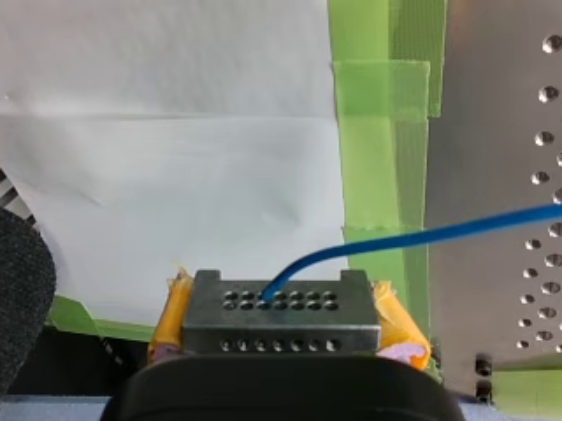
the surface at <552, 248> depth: 25.6 centimeters
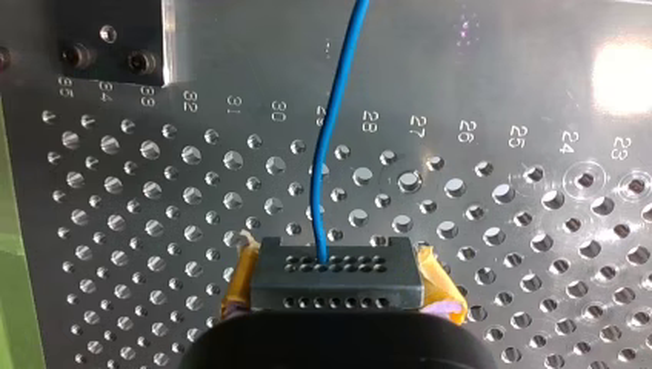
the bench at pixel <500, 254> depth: 20.7 centimeters
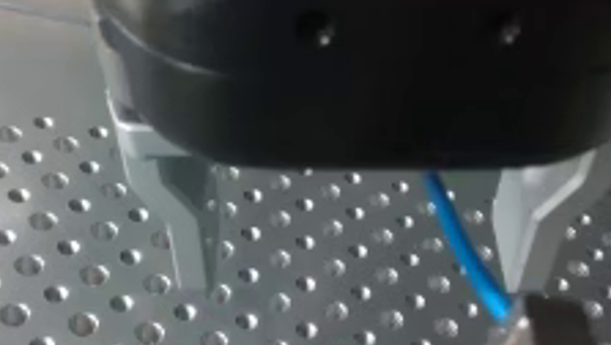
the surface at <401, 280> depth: 29.6 centimeters
